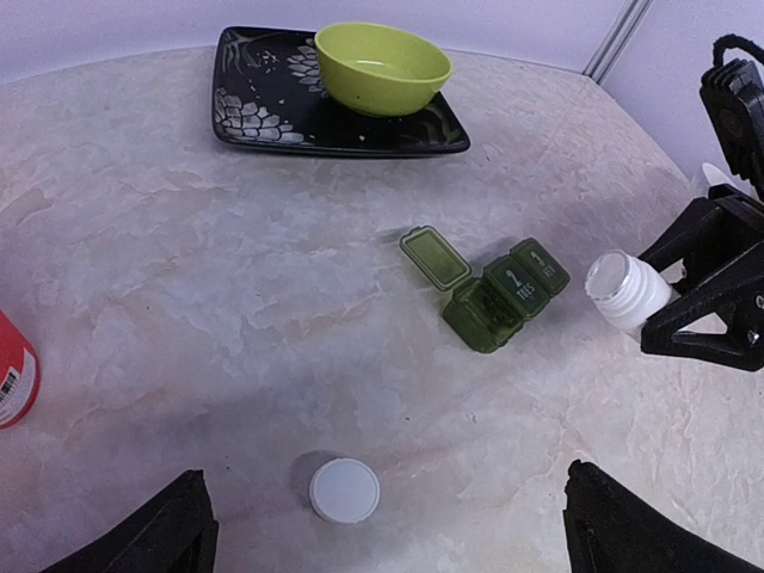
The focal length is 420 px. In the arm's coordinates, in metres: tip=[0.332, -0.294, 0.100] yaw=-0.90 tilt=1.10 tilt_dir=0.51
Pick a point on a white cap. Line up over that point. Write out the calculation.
White cap: pixel (343, 486)
Spot straight below the gripper: (332, 518)
Gap right in the picture ≈ 0.005 m
Gap up in the picture ≈ 0.015 m
Picture right, in the arm's axes = (cos(yaw), sin(yaw)) = (cos(-0.90), sin(-0.90)) = (0.622, -0.783)
Picture up, in the arm's axes = (-sin(yaw), cos(yaw)) = (0.783, 0.622)
Move = gap right × picture right + gap up × picture up = 0.005 × (0.622, -0.783) + 0.015 × (0.783, 0.622) = (0.015, 0.005) m
New position = tip + move = (0.332, -0.294) + (0.015, 0.005) = (0.347, -0.289) m
Length of the move = √(0.015² + 0.005²) = 0.016 m
Lined up before moving (within 0.02 m)? 0.016 < 0.02, so yes
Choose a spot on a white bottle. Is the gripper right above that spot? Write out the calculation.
White bottle: pixel (627, 289)
Spot straight below the gripper: (332, 518)
Gap right in the picture ≈ 0.105 m
Gap up in the picture ≈ 0.076 m
Picture right, in the arm's axes = (cos(yaw), sin(yaw)) = (cos(-0.90), sin(-0.90)) = (0.622, -0.783)
Picture up, in the arm's axes = (-sin(yaw), cos(yaw)) = (0.783, 0.622)
Move = gap right × picture right + gap up × picture up = 0.105 × (0.622, -0.783) + 0.076 × (0.783, 0.622) = (0.125, -0.035) m
New position = tip + move = (0.332, -0.294) + (0.125, -0.035) = (0.457, -0.329) m
Length of the move = √(0.125² + (-0.035)²) = 0.130 m
Lined up (within 0.02 m)? 0.130 ≥ 0.02, so no
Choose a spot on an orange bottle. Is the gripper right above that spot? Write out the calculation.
Orange bottle: pixel (19, 364)
Spot straight below the gripper: (332, 518)
Gap right in the picture ≈ -0.150 m
Gap up in the picture ≈ 0.041 m
Picture right, in the arm's axes = (cos(yaw), sin(yaw)) = (cos(-0.90), sin(-0.90)) = (0.622, -0.783)
Picture up, in the arm's axes = (-sin(yaw), cos(yaw)) = (0.783, 0.622)
Move = gap right × picture right + gap up × picture up = -0.150 × (0.622, -0.783) + 0.041 × (0.783, 0.622) = (-0.061, 0.143) m
New position = tip + move = (0.332, -0.294) + (-0.061, 0.143) = (0.271, -0.151) m
Length of the move = √((-0.061)² + 0.143²) = 0.155 m
Lined up (within 0.02 m)? 0.155 ≥ 0.02, so no
